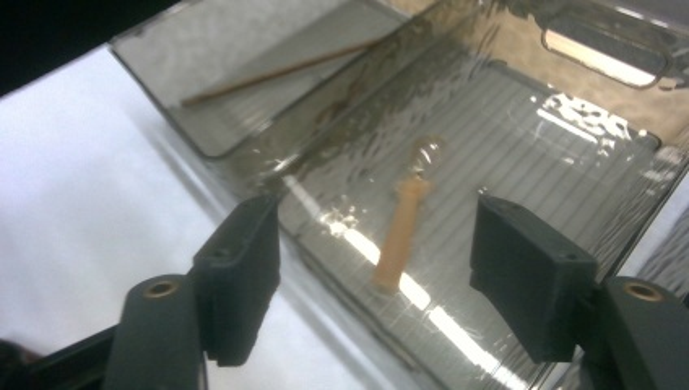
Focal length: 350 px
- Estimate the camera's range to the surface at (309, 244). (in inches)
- The z-distance from the camera to the surface at (309, 244) is 9.9 in.
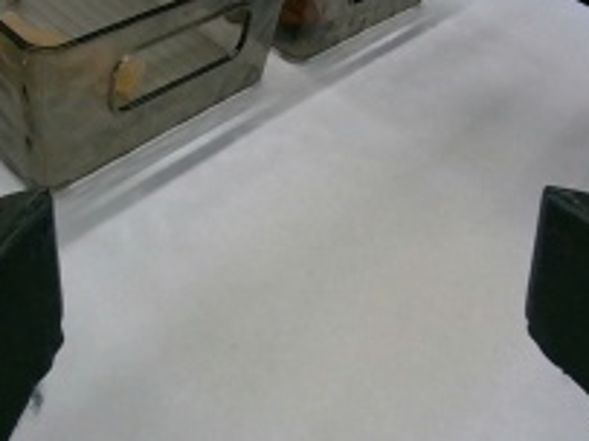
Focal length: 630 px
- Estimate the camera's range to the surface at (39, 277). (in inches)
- The z-distance from the camera to the surface at (39, 277) is 3.5 in.
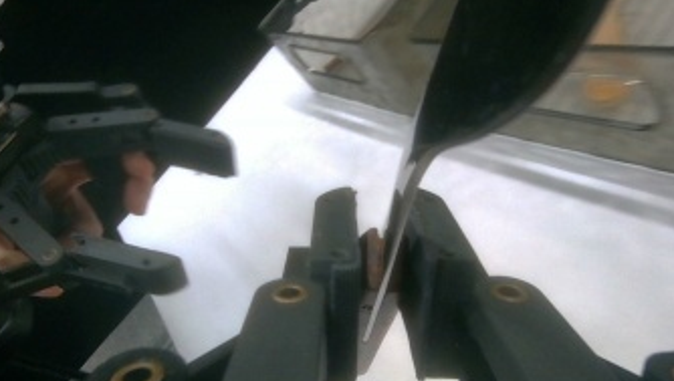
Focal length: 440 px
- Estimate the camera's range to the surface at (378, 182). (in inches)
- The z-distance from the camera to the surface at (378, 182) is 11.8 in.
